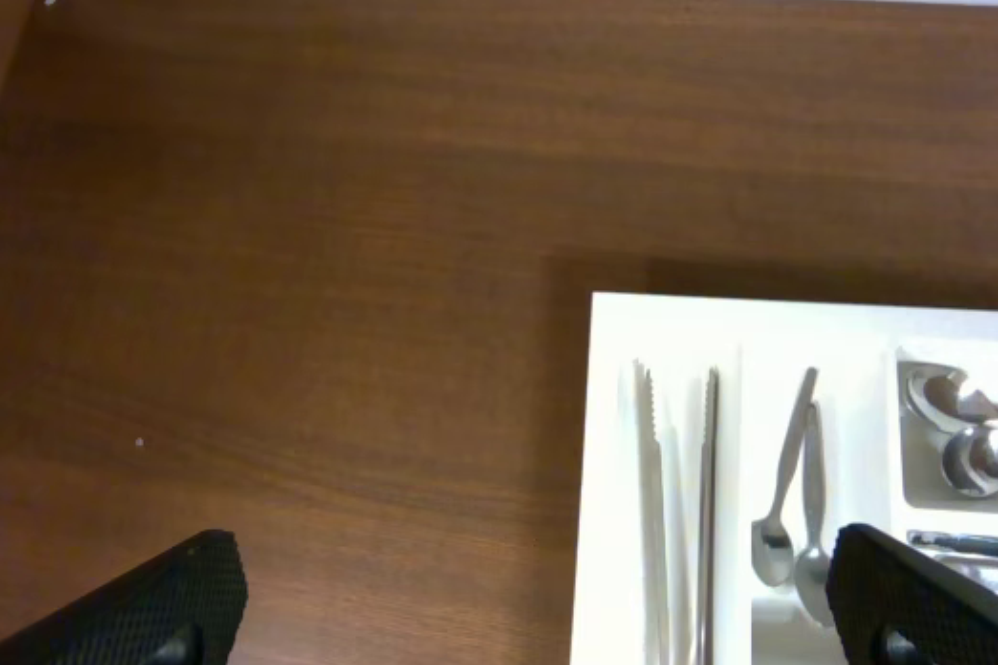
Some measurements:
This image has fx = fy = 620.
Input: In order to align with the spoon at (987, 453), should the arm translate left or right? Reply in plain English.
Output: Right, judging by the image.
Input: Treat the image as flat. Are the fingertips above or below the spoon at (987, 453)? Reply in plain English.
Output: The fingertips appear below the spoon at (987, 453) in the image.
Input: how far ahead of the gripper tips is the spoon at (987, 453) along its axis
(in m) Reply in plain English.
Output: The spoon at (987, 453) is 0.234 m ahead.
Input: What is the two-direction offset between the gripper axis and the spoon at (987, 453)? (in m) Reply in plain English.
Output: It's 0.270 m to the right and 0.152 m down in the gripper's frame.
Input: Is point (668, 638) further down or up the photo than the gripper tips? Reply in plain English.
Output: Point (668, 638) is further down in the photo.
